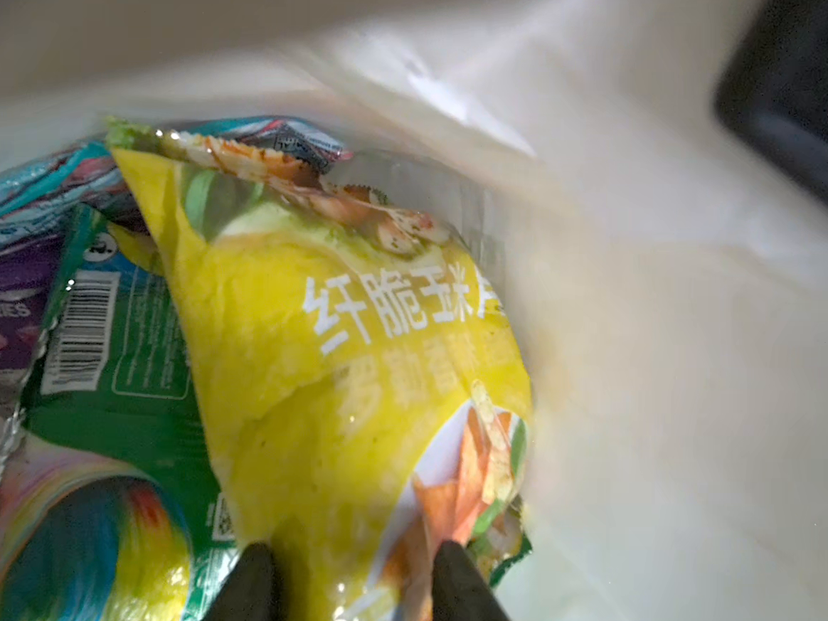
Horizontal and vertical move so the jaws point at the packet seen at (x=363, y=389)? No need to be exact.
Correction is 0.00 m right and 0.03 m up.

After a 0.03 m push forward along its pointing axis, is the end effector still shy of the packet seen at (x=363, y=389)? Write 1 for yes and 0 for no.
0

